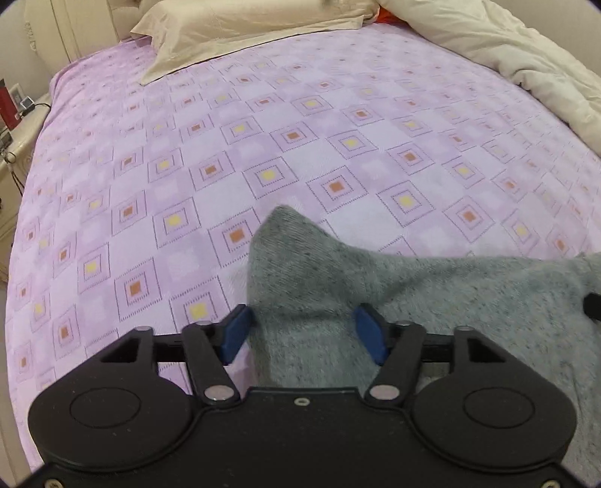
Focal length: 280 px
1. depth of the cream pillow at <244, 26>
Around 43.6 centimeters.
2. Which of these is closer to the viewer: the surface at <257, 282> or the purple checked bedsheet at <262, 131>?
The surface at <257, 282>.
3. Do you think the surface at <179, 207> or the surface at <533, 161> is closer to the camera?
The surface at <179, 207>.
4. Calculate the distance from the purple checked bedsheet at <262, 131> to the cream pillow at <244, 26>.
Around 39.4 centimeters.
